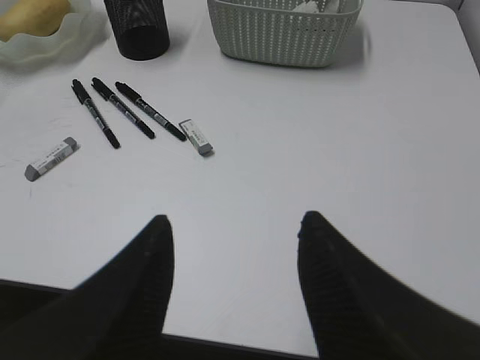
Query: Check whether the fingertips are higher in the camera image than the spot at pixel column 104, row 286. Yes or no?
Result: Yes
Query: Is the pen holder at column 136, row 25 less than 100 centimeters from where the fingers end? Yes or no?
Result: Yes
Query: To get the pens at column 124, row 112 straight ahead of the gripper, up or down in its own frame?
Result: Down
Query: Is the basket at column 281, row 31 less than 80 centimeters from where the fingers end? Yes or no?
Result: Yes
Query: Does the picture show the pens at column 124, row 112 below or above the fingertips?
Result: Above
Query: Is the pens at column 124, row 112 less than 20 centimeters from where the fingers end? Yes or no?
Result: No
